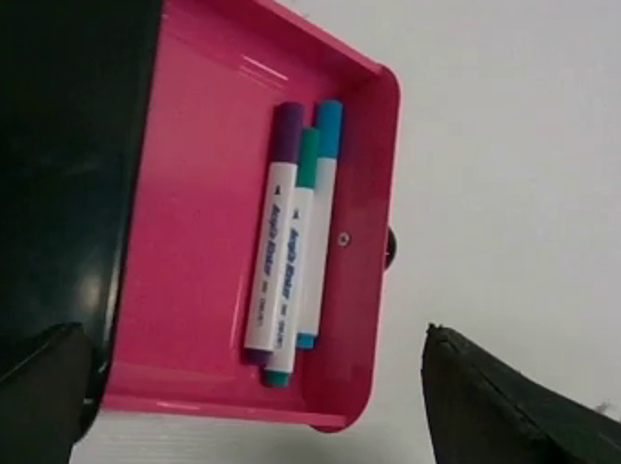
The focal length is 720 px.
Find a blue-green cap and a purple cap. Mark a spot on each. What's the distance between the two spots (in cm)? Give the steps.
Blue-green cap: pixel (306, 157), depth: about 33.6 cm
Purple cap: pixel (292, 115), depth: about 33.2 cm
Gap in the image plane: about 2.0 cm
Depth gap = 33.6 - 33.2 = 0.4 cm
Total distance = sqrt(gap in the image plane^2 + depth gap^2) = sqrt(2.0^2 + 0.4^2) = 2.0 cm
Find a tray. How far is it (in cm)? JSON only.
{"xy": [239, 53], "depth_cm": 31.7}
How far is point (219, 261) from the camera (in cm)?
31.0
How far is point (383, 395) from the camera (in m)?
0.483
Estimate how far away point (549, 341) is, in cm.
56.5
